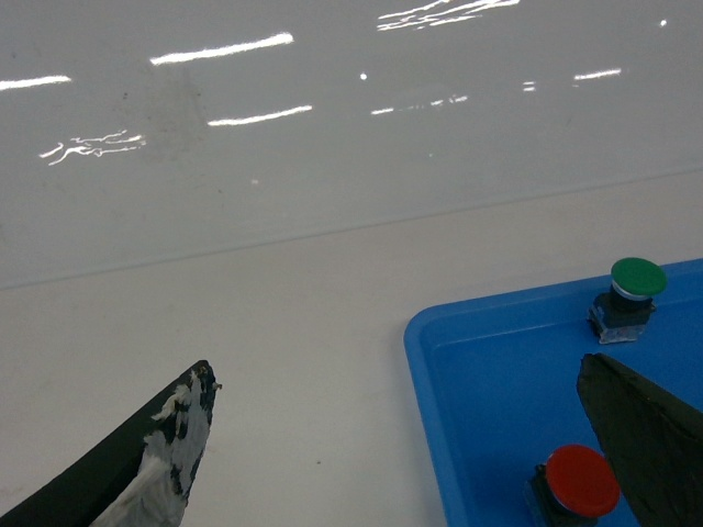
Give me the direct distance from the point at (644,224) to the point at (201,280). (in centimeters) Digits only. 49.7
Give me the direct distance from the point at (197,287) to the point at (156,166). (in centimeters) Digits only. 14.4
Give me the direct distance from the point at (550,134) to the point at (410,261). (in centimeters) Digits only. 23.0
Guess how far the point at (197,287) is from the lens. (in centimeters) Digits only. 49.4
Give me the depth of the point at (644,224). (in centimeters) Digits only. 48.5
Compute the depth of the point at (219,467) in camera coordinates. (in centimeters) Digits only. 34.9
What distance is the point at (156,166) from the camera at, in centimeters? Digits only. 49.4
From this vantage point, how far off is the point at (201,280), in centimeters? Digits only. 50.1
